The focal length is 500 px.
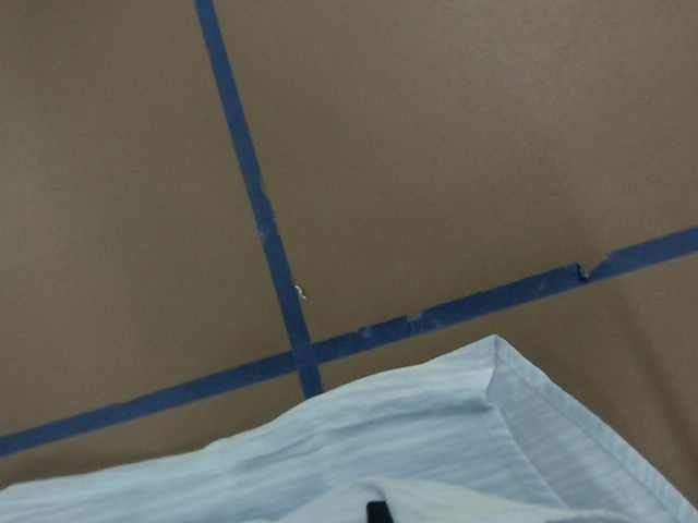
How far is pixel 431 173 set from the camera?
0.744 feet

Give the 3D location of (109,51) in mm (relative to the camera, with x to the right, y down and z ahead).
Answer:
(-131, -114, 274)

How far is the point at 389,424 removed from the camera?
21.7 cm

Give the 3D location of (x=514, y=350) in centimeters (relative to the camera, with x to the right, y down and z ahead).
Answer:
(6.8, 3.8, 21.0)

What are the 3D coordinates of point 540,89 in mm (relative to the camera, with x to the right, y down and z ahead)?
(83, -74, 220)

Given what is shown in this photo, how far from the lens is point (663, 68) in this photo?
20.8 centimetres

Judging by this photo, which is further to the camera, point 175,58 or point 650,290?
point 175,58

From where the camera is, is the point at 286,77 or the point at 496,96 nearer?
the point at 496,96

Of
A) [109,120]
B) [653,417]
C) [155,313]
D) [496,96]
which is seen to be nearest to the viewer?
[653,417]

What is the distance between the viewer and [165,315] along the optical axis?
248mm

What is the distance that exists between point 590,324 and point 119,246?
0.737 feet

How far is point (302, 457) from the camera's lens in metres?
0.22

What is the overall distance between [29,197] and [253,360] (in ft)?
0.52

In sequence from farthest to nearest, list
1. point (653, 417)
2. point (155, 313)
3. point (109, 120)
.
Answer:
1. point (109, 120)
2. point (155, 313)
3. point (653, 417)

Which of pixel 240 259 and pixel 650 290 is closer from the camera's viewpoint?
pixel 650 290

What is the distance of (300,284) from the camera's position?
234 mm

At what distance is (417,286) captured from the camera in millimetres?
222

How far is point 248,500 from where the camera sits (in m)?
0.23

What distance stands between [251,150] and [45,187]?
121 millimetres

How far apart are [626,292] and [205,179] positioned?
0.20m

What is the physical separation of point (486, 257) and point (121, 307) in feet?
0.59

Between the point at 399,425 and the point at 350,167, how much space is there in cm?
11.8

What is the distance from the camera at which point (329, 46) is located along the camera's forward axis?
0.25 m
